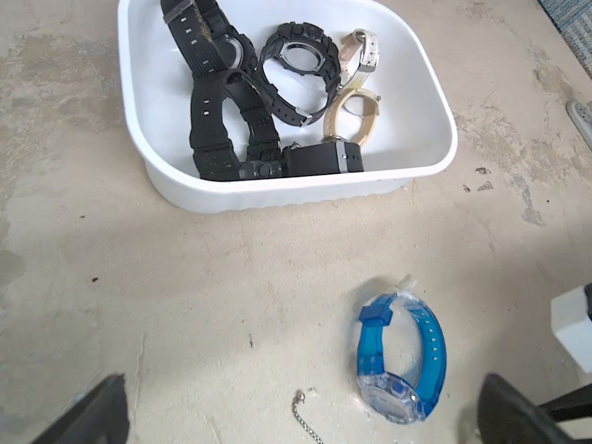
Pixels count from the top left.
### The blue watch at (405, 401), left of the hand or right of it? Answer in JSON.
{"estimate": "right"}

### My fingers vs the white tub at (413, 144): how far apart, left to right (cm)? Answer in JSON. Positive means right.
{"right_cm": 9.9}

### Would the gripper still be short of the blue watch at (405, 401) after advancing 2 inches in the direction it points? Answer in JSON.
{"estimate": true}

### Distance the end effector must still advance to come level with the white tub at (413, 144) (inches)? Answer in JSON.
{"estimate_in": 9.7}

